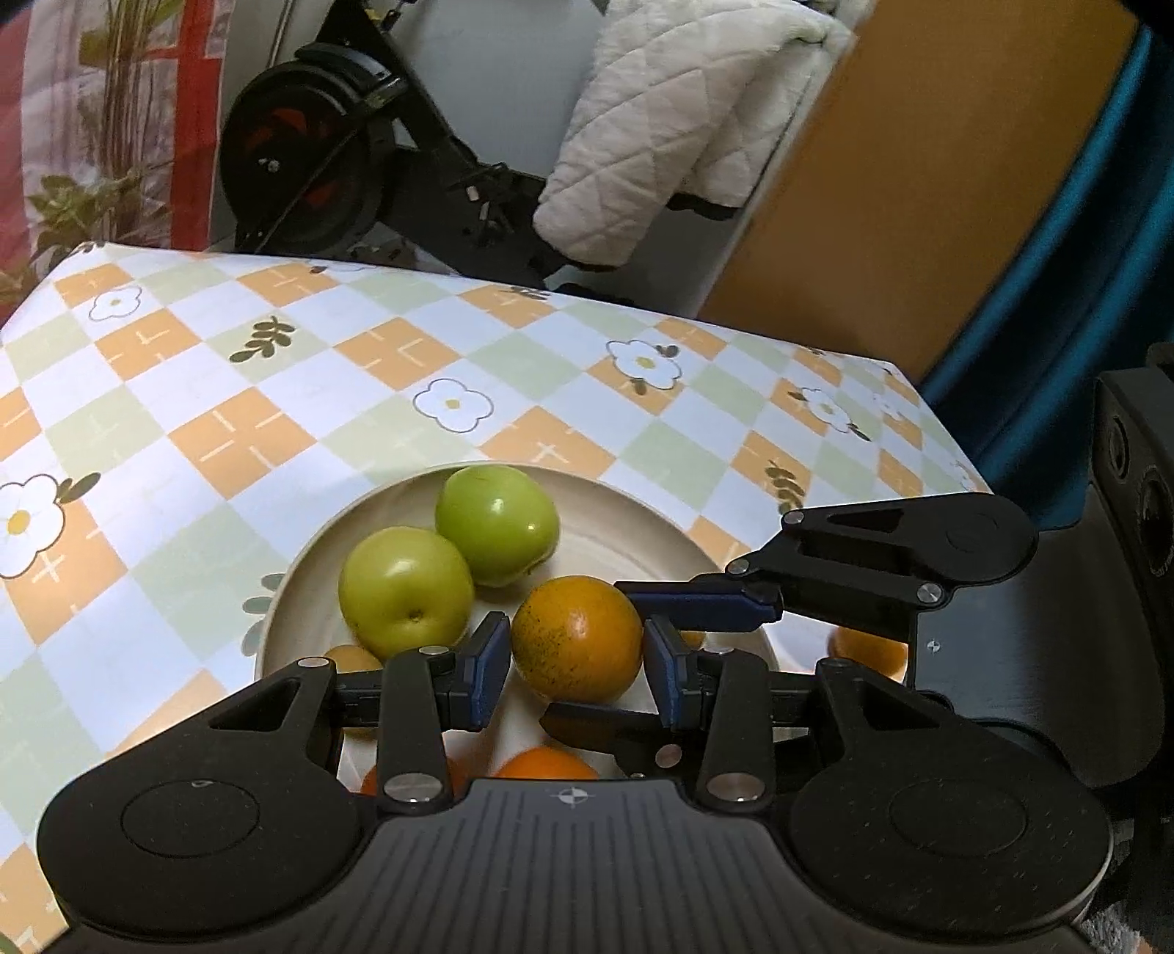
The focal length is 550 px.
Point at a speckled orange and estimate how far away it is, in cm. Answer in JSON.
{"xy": [577, 638], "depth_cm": 15.2}
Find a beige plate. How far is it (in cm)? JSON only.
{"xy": [294, 602], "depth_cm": 16.2}
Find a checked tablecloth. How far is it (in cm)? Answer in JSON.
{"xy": [221, 440], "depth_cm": 21.7}
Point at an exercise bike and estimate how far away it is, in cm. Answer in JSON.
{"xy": [309, 147], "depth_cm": 88.3}
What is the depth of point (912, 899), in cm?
3.4
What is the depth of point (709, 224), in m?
0.911
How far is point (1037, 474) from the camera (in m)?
0.542
